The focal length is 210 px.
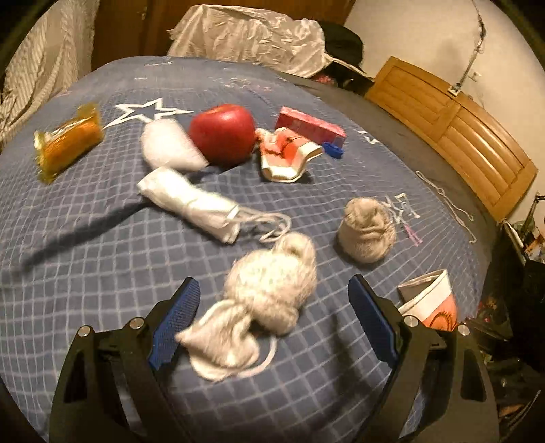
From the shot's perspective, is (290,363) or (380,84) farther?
(380,84)

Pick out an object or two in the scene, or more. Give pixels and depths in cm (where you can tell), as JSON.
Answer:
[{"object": "pale balled sock", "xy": [268, 292], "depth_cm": 9.4}, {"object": "rolled white bag", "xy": [191, 204], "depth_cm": 13.6}, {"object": "orange wrapped packet", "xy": [68, 143]}, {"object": "red apple", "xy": [223, 133], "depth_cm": 19.0}, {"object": "blue bottle cap", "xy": [332, 150], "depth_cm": 32.9}, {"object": "red carton", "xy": [310, 127], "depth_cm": 33.7}]

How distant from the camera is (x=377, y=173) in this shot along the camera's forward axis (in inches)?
14.14

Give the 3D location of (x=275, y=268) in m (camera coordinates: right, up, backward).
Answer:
(0.000, -0.020, -0.099)

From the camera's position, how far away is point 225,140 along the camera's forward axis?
19.4cm

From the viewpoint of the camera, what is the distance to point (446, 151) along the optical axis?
0.95 meters

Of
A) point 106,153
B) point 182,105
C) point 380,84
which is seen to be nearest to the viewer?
point 106,153

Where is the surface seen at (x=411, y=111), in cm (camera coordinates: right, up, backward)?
(99.8, 83.3, -110.9)

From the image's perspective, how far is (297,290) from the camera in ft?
0.33

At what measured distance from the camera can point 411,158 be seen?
1.909 feet

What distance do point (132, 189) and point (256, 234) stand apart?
0.363 ft

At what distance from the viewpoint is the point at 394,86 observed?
1175 mm

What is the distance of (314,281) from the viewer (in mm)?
109

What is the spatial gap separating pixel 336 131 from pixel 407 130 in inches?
43.64

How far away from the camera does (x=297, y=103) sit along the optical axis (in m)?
0.52

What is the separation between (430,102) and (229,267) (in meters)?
1.66

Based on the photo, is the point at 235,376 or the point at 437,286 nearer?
the point at 235,376

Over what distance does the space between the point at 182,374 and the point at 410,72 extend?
6.288 feet
